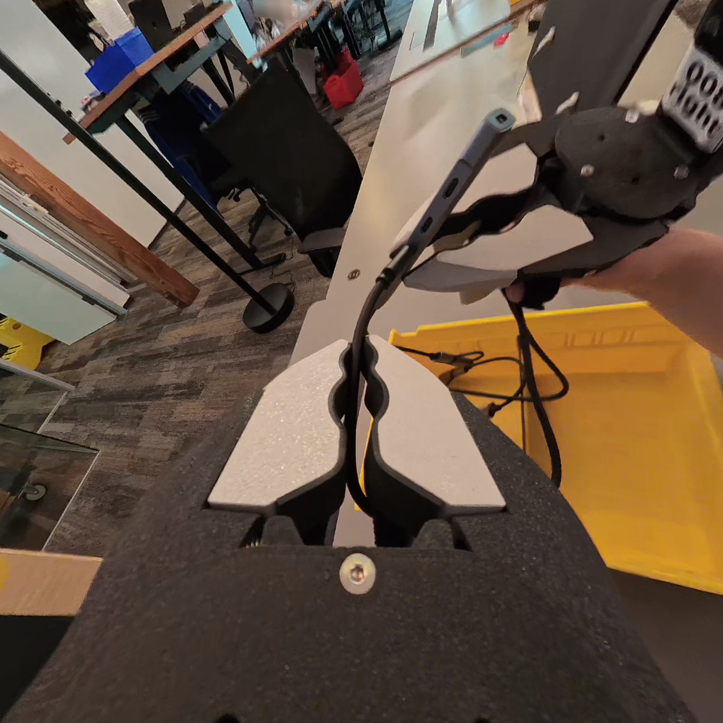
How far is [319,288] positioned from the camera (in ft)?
6.419

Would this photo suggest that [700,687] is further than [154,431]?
No

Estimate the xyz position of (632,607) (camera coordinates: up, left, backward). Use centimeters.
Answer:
(-20.2, -22.2, -24.9)

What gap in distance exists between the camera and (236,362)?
6.375 ft

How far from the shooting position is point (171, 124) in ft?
7.158

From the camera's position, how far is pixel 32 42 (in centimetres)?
339.1

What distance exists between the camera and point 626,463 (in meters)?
0.295

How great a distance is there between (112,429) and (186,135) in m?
2.230

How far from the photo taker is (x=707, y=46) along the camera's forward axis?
0.401 ft

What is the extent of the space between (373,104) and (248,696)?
14.193ft

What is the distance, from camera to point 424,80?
1153mm

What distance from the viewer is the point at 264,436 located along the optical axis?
0.259ft

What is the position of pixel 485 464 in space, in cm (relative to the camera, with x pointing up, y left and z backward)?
(-2.5, -3.0, -7.3)

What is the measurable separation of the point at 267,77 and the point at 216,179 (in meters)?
1.628

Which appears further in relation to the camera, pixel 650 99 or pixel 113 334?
pixel 113 334

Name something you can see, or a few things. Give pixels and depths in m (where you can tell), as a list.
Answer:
- thick black cable (366, 315)
- yellow bin (626, 450): 0.301 m
- USB-C hub (458, 180): 0.116 m

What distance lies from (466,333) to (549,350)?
0.092 m

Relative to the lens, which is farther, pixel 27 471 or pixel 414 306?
pixel 27 471
